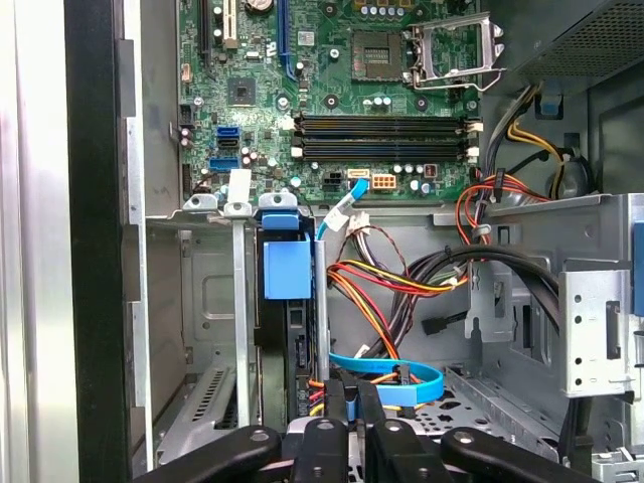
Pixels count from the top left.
Operator: The surface at [44, 379] and the surface at [44, 71]: distance?
Robot: 25.0cm
Operator: Taking 60cm as the threshold, is the surface at [52, 235] beyond it from the camera? Reply YES or NO.
Robot: NO
Operator: Give me the depth of the surface at [102, 18].
Robot: 15.5cm
Operator: camera to the surface at [44, 71] distance pls
Robot: 31.8cm
Operator: From where the camera sits, does the surface at [518, 98] lie nearer than the surface at [412, 392]? Reply YES or NO.
Robot: NO
